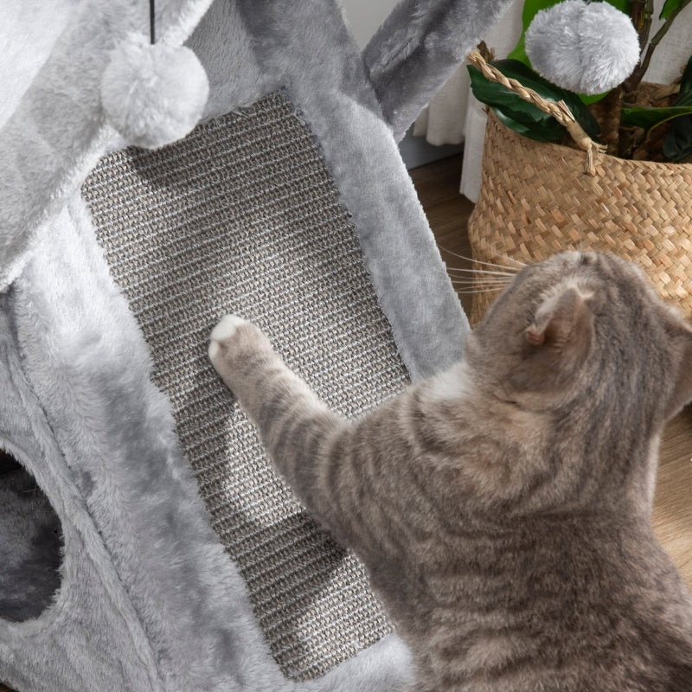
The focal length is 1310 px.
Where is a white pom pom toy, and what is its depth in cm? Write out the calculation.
Location: (153, 92)
Edge pixels: (131, 34), (171, 141)
Apparent size = √((171 − 131)² + (141 − 34)²) = 114 px
Physical size ≈ 5.1 cm
Depth = focal length × physical size ÷ apparent size = 1310 × 5.1 ÷ 114 = 58.6 cm
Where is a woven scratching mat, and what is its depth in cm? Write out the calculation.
Location: (307, 305)
Edge pixels: (208, 124), (320, 673)
Apparent size = √((320 − 208)² + (673 − 124)²) = 560 px
Physical size ≈ 34.0 cm
Depth = focal length × physical size ÷ apparent size = 1310 × 34.0 ÷ 560 = 79.5 cm
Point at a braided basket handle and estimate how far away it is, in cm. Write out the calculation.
Location: (544, 105)
Edge pixels: (471, 52), (603, 152)
Apparent size = √((603 − 471)² + (152 − 52)²) = 166 px
Physical size ≈ 11.4 cm
Depth = focal length × physical size ÷ apparent size = 1310 × 11.4 ÷ 166 = 90.0 cm
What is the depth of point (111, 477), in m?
0.715
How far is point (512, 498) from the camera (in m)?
0.698
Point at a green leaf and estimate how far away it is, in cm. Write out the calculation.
Location: (525, 109)
Edge pixels: (470, 74), (598, 133)
Apparent size = √((598 − 470)² + (133 − 74)²) = 141 px
Physical size ≈ 10.3 cm
Depth = focal length × physical size ÷ apparent size = 1310 × 10.3 ÷ 141 = 95.7 cm
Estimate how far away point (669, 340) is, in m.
0.705
